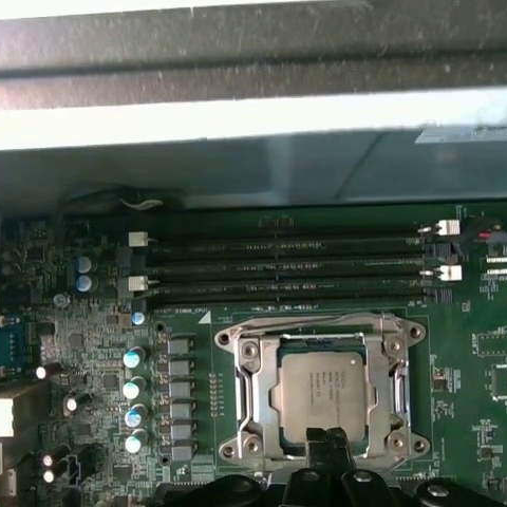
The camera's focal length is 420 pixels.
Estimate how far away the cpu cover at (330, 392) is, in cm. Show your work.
Actual size ≈ 8.3 cm
Edges: (235, 397), (409, 389)
Apparent size = √((409 - 235)² + (397 - 389)²) = 174 px
Distance from the camera = focal length · actual size / apparent size = 420 · 8.3 / 174 = 20.0 cm
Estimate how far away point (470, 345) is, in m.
0.20
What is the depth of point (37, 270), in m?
0.21
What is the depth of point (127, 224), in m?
0.21
